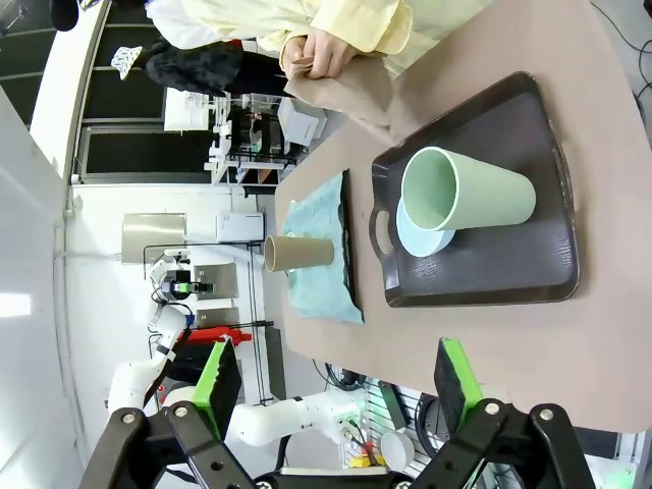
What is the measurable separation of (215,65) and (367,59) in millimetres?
2124

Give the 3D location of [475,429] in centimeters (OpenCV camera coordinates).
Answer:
(3.8, 4.7, 8.5)

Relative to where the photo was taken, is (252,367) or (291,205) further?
(252,367)

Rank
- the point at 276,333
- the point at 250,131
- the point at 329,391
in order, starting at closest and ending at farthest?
the point at 329,391
the point at 250,131
the point at 276,333

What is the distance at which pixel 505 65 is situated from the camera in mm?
423

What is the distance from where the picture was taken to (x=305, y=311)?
106.7 centimetres

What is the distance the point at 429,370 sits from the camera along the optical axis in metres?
0.606

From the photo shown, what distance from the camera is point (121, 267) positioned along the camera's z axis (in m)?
3.813

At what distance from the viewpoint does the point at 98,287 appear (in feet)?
12.048

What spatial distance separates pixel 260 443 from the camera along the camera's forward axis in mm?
922

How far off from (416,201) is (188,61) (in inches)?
91.79

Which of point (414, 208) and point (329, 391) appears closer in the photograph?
point (414, 208)

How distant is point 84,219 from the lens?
366.4cm

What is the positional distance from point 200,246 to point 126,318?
1233mm

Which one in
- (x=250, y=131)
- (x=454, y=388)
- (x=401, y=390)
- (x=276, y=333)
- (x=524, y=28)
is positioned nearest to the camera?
(x=454, y=388)

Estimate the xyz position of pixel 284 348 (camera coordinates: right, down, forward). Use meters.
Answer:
(-0.494, 1.043, 3.891)

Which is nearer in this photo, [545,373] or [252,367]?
[545,373]

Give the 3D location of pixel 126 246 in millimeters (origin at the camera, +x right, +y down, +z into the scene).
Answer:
(-2359, -75, 3845)

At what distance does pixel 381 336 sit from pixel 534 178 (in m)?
0.447

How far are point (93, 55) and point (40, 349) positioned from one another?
3744 mm

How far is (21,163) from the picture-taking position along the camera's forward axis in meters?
2.480

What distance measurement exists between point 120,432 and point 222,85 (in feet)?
8.735

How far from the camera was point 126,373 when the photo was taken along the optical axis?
88.1 centimetres
